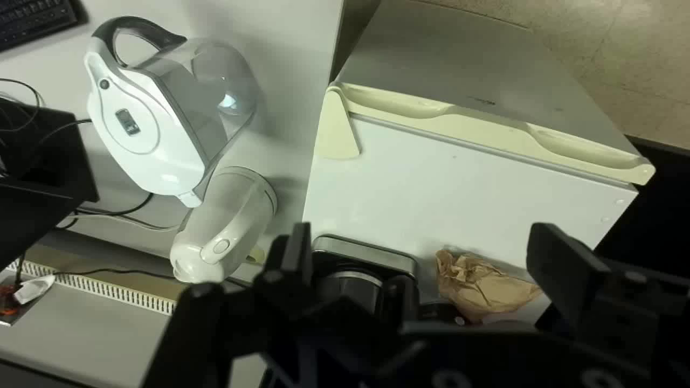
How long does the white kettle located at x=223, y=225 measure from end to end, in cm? Roughly 25.5 centimetres at its longest.
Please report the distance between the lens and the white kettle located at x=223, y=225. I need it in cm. That's 72.0 centimetres.
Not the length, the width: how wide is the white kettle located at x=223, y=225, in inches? Probably around 5.6 inches.
